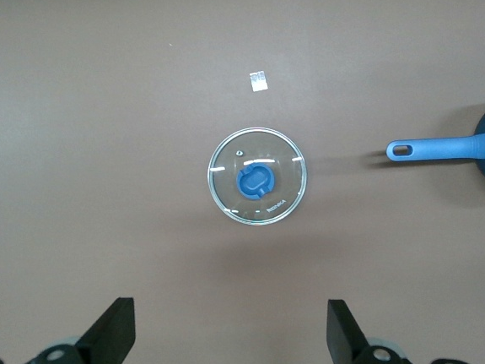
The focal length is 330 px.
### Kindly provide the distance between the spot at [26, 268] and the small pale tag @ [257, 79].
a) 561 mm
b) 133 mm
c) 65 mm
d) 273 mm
a

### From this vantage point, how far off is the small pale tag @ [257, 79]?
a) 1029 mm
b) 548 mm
b

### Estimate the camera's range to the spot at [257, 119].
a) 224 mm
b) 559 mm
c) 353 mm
b

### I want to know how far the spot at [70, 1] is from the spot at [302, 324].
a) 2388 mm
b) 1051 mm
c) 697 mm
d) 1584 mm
c

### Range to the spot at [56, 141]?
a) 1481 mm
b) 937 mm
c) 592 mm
c

